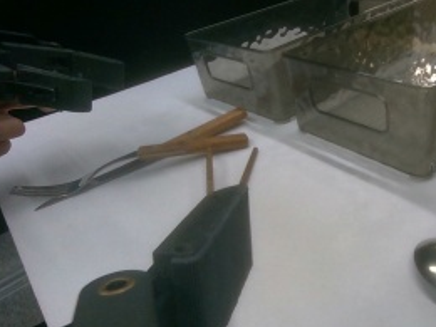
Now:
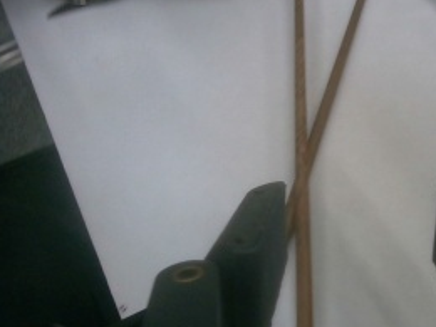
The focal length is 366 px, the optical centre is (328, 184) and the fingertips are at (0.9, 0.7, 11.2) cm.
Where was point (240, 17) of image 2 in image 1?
[173, 182]
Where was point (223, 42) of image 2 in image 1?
[161, 198]
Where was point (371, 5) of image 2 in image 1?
[260, 159]
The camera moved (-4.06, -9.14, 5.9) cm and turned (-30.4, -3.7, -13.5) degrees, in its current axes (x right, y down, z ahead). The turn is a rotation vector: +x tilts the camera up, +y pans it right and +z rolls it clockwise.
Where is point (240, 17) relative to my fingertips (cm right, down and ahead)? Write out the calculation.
In image 1: (173, 182)
Lens distortion: small
With the camera's turn undone = (173, 182) rotated by (30.4, 3.7, 13.5) degrees = (205, -72)
Shift in y = -72 − 17 = -89 px
Pixels from centre = -72 − 184 = -256 px
Depth = (focal length × move down − pixels from centre × move ahead) / shift = (366 × (-9.14) − (-256) × 5.9) / (-89) = (-3345.24 − (-1510.4)) / (-89) = -1834.84 / (-89) = 20.6 cm
Right of the camera = (x − centre x) × depth / focal length = (240 − 328) × 20.6 / 366 = -5.0 cm
Down from the camera = (y − centre y) × depth / focal length = (17 − 184) × 20.6 / 366 = -9.4 cm
Offset = (right, down, depth) − fingertips = (-5.0, -9.4, 20.6) − (0.9, 0.7, 11.2) = (-5.9, -10.1, 9.4) cm
Between the fingers? no
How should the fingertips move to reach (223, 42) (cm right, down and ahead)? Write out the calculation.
In image 1: (161, 198)
Lens distortion: small
With the camera's turn undone = (161, 198) rotated by (30.4, 3.7, 13.5) degrees = (191, -53)
Shift in y = -53 − 42 = -95 px
Pixels from centre = -53 − 184 = -237 px
Depth = (focal length × move down − pixels from centre × move ahead) / shift = (366 × (-9.14) − (-237) × 5.9) / (-95) = (-3345.24 − (-1398.3)) / (-95) = -1946.94 / (-95) = 20.5 cm
Right of the camera = (x − centre x) × depth / focal length = (223 − 328) × 20.5 / 366 = -5.9 cm
Down from the camera = (y − centre y) × depth / focal length = (42 − 184) × 20.5 / 366 = -8.0 cm
Offset = (right, down, depth) − fingertips = (-5.9, -8.0, 20.5) − (0.9, 0.7, 11.2) = (-6.8, -8.7, 9.3) cm
Between the fingers? no
